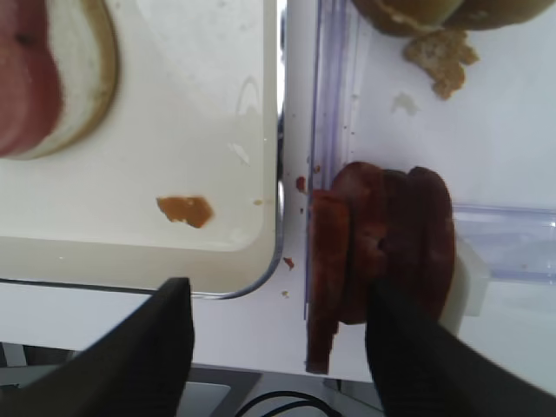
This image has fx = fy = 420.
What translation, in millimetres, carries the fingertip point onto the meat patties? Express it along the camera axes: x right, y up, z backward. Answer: 32, 14, -15
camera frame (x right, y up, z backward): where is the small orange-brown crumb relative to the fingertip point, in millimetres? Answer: -45, 26, -79
